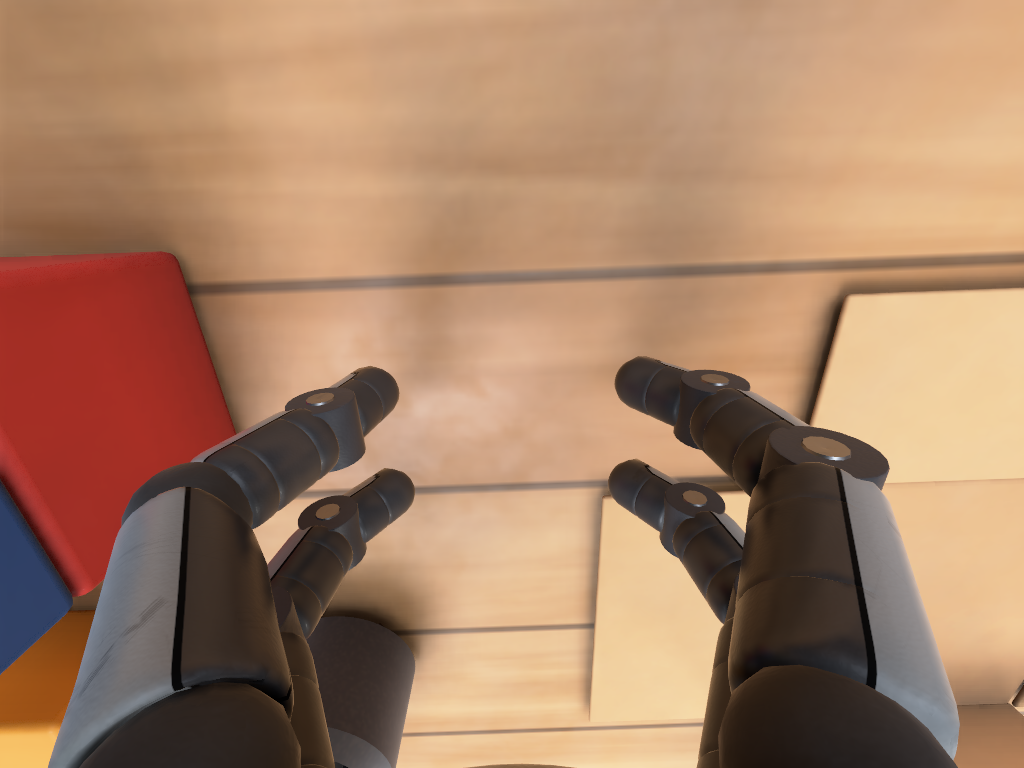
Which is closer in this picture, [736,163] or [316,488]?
[736,163]

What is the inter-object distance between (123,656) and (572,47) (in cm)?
17.6

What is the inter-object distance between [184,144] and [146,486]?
0.444 ft

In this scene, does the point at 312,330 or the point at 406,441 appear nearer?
the point at 312,330

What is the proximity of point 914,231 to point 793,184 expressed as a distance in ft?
0.17

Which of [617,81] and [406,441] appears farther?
[406,441]

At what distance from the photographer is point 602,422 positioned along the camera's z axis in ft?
0.62

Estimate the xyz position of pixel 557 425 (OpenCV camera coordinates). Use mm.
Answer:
(21, 19, 189)

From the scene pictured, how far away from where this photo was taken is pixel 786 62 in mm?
137

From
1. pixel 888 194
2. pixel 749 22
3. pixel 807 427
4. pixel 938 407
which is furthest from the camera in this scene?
pixel 938 407

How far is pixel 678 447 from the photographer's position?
0.20 m

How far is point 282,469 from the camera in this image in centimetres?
8.4

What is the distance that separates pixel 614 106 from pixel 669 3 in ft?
0.10

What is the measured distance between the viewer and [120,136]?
14.3cm

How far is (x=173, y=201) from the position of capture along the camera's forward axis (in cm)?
15.1

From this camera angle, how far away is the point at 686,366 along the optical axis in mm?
179

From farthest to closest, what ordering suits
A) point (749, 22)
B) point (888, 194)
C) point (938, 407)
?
point (938, 407) → point (888, 194) → point (749, 22)

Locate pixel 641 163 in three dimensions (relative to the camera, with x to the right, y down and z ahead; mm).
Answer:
(46, -79, 148)

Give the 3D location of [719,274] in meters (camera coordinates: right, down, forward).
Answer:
(0.082, -0.043, 0.164)

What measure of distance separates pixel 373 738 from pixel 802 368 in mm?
249

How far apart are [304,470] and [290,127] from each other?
0.407 feet

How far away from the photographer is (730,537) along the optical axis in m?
0.10

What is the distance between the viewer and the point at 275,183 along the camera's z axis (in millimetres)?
149
